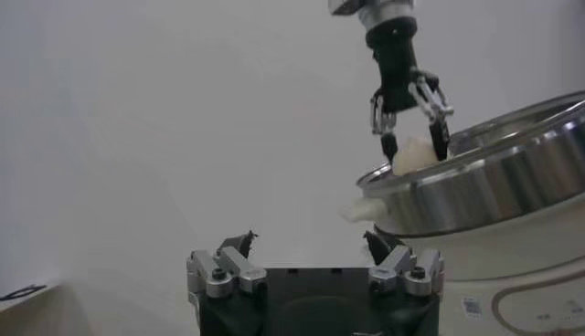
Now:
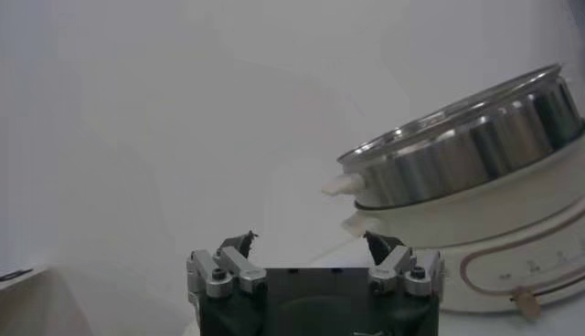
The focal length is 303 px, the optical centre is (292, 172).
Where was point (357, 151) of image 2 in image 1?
[376, 172]
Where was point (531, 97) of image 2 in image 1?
[568, 126]
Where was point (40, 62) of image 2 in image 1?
[64, 80]
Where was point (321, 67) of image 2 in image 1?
[337, 85]
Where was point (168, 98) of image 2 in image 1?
[185, 115]
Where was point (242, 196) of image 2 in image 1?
[256, 214]
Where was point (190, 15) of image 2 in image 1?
[209, 34]
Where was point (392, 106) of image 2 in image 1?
[409, 124]
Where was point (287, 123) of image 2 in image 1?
[303, 141]
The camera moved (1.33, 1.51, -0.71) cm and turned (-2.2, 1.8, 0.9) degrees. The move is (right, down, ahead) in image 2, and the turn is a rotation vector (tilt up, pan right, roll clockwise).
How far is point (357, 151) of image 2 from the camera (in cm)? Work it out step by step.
Same point in image 1: (376, 172)
Lens distortion: small
Corrected for the turn = (376, 172) rotated by (2.2, -1.8, -0.9) degrees = (366, 159)
Parallax in x = 366 − 357 = 9 px, too small to triangulate
Depth ≈ 47.1 cm
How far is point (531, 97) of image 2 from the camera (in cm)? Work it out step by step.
Same point in image 1: (568, 126)
Lens distortion: small
Corrected for the turn = (568, 126) rotated by (2.2, -1.8, -0.9) degrees = (552, 111)
Parallax in x = 552 − 531 = 21 px
Pixels from centre = 552 − 292 = 260 px
Depth = (focal length × move right − pixels from centre × move ahead) ÷ parallax = (303 × 1.33 − 260 × (-0.71)) ÷ 21 = (402.99 − (-184.6)) ÷ 21 = 587.59 ÷ 21 = 28.0 cm
